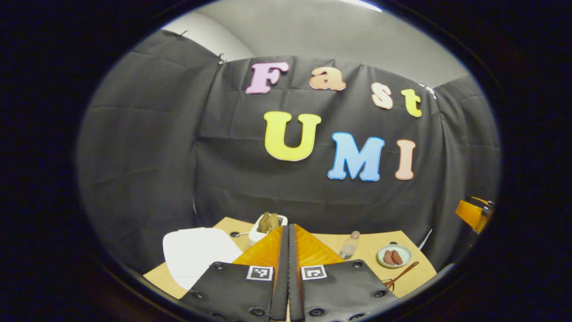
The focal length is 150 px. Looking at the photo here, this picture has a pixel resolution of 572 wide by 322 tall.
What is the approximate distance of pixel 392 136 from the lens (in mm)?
775

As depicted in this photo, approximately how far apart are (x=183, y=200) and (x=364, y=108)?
1481 millimetres

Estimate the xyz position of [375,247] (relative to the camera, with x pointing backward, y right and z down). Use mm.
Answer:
(-566, 505, 541)

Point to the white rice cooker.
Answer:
[196, 255]

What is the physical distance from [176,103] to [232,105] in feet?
1.406

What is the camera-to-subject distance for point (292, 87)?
84.7 cm

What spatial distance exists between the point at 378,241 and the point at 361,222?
0.756ft

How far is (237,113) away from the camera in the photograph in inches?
35.47

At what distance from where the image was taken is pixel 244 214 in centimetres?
94.2

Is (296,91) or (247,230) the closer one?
(247,230)

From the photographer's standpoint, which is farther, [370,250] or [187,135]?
[187,135]

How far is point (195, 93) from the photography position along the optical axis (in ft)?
2.578

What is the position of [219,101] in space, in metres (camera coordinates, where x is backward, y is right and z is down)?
(-0.905, -0.516, -0.540)

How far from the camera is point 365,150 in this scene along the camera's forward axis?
818 mm

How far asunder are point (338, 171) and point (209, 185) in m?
0.926

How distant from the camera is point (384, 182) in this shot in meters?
0.800

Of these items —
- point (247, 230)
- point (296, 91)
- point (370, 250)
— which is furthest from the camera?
point (296, 91)

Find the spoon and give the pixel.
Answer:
(406,270)

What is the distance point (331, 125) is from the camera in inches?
32.86
